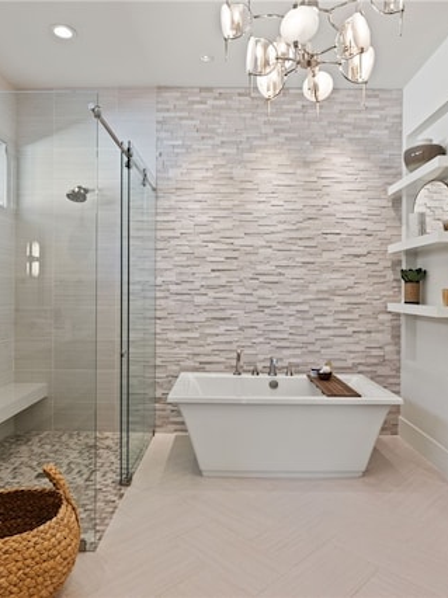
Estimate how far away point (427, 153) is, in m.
3.068
